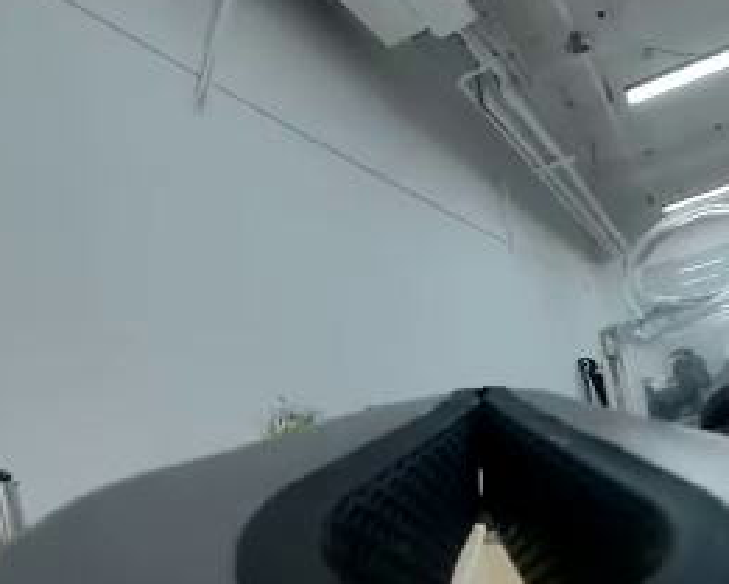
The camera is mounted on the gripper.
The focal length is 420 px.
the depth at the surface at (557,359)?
10.9 feet
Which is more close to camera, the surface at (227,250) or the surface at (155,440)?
the surface at (155,440)
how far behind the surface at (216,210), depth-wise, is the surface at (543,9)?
3.5 feet
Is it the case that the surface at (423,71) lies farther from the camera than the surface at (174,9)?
yes
